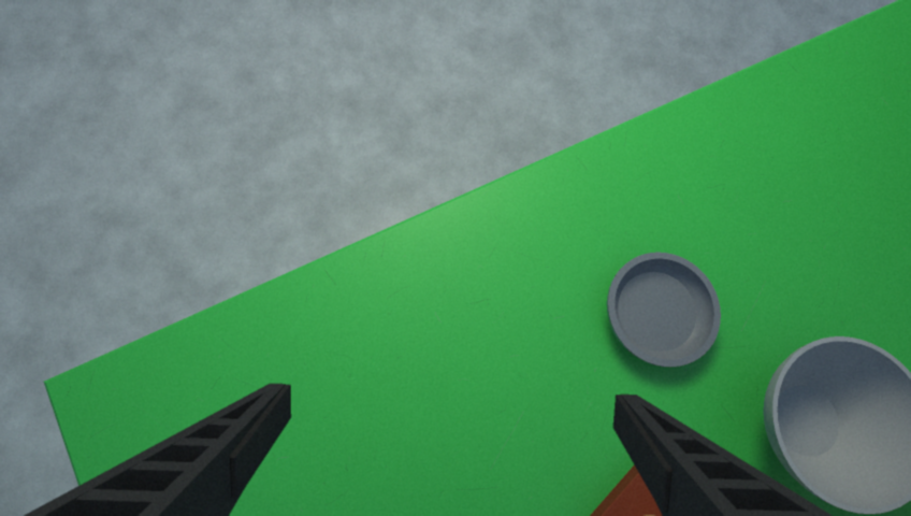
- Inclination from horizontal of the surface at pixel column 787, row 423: 0°
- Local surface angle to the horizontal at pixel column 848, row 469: 52°
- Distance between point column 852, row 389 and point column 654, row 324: 11.2 centimeters
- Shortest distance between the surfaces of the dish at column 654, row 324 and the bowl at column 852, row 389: 3.3 centimeters
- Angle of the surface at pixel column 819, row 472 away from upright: 39°
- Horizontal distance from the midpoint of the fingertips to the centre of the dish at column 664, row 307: 14.6 centimeters
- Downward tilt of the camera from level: 74°
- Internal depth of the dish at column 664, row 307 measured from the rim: 1.0 centimeters
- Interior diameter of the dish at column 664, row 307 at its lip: 5.9 centimeters
